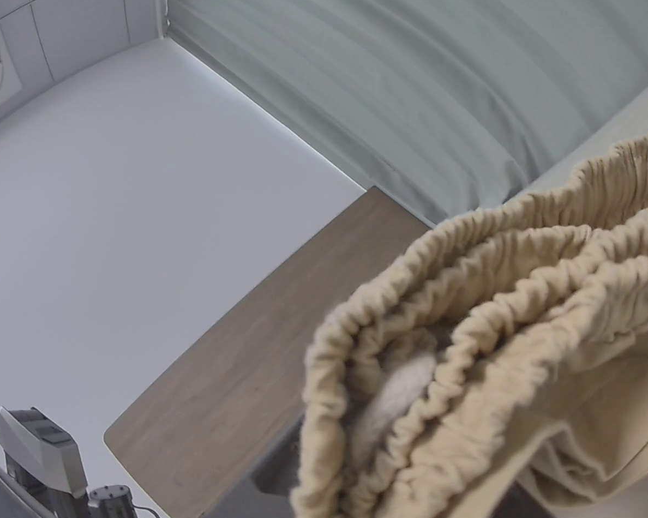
The spot at pixel (226, 217) lies at roughly 118.2 cm from the camera.
The segment joining the spot at pixel (239, 99) and the spot at pixel (190, 353) has a length of 138.0 cm.
The segment joining the spot at pixel (226, 217) and the spot at pixel (259, 84) has a length of 77.8 cm.
